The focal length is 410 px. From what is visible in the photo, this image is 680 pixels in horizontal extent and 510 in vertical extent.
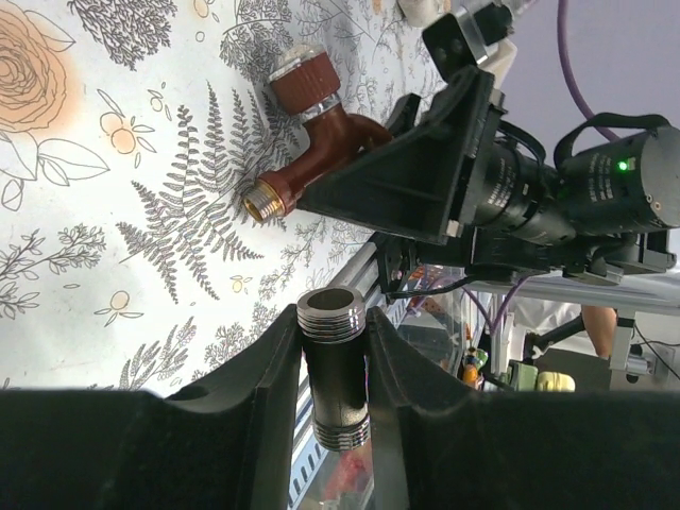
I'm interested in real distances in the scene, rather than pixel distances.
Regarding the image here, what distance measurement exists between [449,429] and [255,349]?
65 millimetres

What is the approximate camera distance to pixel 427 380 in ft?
0.263

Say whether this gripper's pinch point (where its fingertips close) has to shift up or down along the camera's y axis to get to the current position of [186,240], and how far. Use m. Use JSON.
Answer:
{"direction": "up", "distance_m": 0.028}

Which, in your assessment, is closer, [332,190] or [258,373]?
[258,373]

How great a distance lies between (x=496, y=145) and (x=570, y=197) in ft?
0.183

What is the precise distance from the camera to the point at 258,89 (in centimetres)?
23.8

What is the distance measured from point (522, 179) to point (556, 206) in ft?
0.101

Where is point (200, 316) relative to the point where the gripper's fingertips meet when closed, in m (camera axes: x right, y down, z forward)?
(-0.070, 0.010, 0.065)

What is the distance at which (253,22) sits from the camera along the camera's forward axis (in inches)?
9.00

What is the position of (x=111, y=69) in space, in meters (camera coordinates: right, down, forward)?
(-0.091, -0.075, 0.160)

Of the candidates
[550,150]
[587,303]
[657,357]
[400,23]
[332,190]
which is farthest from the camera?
[657,357]

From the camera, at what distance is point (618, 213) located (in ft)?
0.763

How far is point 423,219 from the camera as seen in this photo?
0.786 ft

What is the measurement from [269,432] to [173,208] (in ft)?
0.479

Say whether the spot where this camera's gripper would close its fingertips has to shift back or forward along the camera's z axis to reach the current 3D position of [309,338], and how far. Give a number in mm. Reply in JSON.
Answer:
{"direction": "back", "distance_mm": 31}

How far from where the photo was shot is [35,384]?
0.481 feet

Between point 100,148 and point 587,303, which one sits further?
point 587,303

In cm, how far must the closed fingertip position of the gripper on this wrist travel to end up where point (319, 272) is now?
17.1

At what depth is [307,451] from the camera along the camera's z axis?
324 mm

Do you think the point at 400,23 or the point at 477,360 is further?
the point at 477,360

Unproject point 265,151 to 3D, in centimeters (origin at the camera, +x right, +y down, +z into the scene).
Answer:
(-4.7, -6.6, 24.8)

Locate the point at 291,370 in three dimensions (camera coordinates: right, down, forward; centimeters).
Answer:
(-1.3, 2.9, 10.9)

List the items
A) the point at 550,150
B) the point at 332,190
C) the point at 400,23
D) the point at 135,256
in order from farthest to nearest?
the point at 550,150, the point at 400,23, the point at 332,190, the point at 135,256

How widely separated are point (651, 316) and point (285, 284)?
860 mm

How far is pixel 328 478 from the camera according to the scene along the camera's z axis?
1.180 feet

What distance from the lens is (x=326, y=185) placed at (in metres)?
0.223

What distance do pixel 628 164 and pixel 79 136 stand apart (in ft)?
0.858
